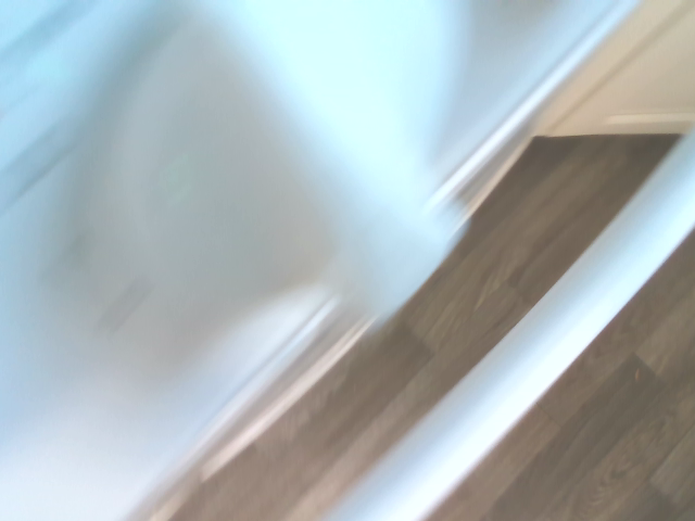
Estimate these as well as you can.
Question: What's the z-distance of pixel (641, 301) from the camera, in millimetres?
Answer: About 1070mm.

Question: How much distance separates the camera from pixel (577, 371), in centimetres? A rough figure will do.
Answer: About 105cm.

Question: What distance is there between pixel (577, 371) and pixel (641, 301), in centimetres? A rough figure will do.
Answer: About 16cm.

